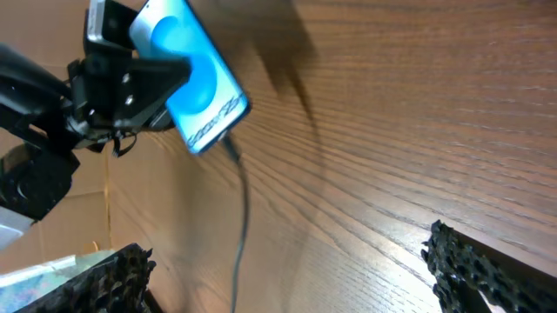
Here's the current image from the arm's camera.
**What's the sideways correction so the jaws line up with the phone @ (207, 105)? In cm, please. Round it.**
Just about 6 cm to the left.

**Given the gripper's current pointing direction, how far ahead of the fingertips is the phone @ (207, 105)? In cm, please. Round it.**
Still 17 cm.

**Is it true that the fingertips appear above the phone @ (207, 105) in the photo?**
No.

